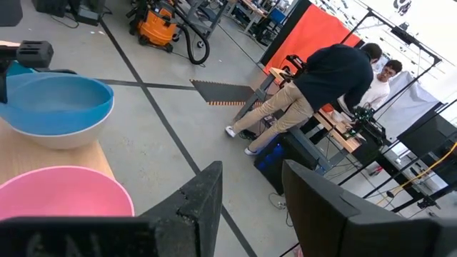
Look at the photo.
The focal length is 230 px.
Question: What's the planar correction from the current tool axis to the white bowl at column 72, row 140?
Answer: 28.5 cm left / 10.0 cm down.

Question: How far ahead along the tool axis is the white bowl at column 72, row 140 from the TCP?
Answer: 26.7 cm.

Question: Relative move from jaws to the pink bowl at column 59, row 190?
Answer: 25.2 cm left / 13.7 cm down / 17.5 cm forward.

